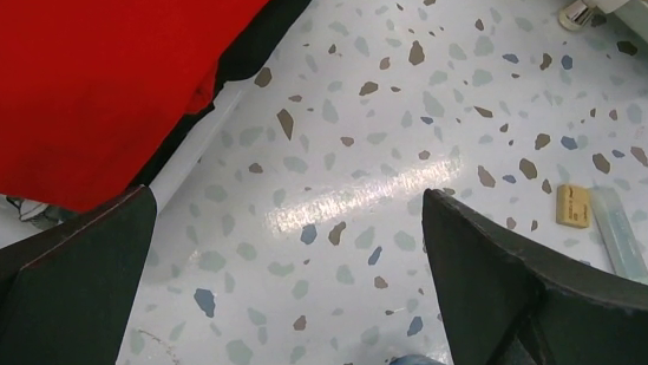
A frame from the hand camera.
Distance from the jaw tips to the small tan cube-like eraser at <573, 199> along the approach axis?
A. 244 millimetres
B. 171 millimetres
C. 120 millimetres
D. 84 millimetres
C

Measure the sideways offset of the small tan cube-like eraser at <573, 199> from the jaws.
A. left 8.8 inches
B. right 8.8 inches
B

